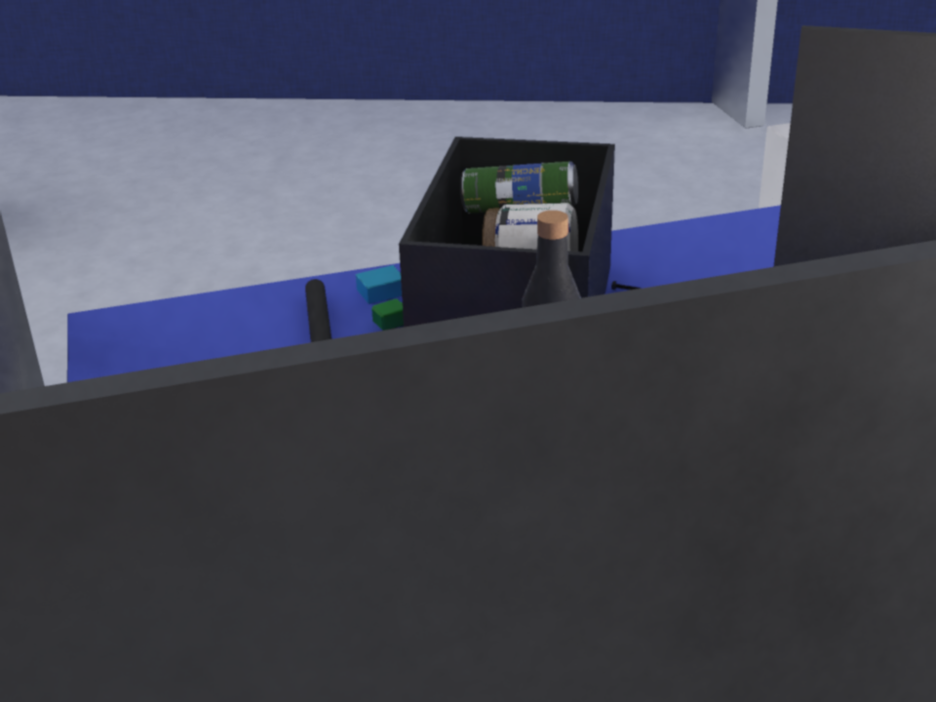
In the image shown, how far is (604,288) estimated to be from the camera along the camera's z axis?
1507 millimetres

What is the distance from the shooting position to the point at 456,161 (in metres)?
1.51

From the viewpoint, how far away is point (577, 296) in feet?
3.99

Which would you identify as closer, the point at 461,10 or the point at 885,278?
the point at 885,278

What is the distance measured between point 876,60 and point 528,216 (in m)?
0.45

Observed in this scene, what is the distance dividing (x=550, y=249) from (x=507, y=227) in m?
0.21

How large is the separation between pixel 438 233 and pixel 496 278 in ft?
0.60

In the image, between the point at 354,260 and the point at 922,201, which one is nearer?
the point at 922,201

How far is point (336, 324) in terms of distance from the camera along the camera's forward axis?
4.839 feet

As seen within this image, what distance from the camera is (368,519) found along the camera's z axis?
27.95 inches

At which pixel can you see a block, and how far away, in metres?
(379, 284), 1.507 metres

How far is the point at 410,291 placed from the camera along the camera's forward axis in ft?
4.28

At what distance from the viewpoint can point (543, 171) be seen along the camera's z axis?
1.42 metres

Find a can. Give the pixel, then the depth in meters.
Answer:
[519,185], 1.418 meters

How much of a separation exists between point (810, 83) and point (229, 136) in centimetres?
321.3

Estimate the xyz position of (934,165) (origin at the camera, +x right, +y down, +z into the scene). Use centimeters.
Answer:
(41.3, -16.4, 107.9)

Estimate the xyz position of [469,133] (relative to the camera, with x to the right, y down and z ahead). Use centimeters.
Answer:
(0.5, -72.0, 402.5)

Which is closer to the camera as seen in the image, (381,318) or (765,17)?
(381,318)

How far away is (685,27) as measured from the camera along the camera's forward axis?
13.348 ft
